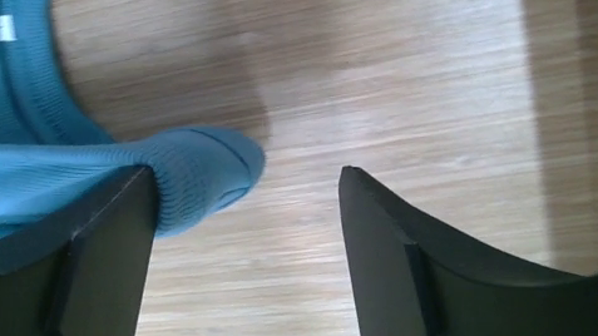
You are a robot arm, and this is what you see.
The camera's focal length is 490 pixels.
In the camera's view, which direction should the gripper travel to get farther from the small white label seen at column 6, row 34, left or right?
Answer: right
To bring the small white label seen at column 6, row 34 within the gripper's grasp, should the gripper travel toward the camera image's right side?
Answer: no
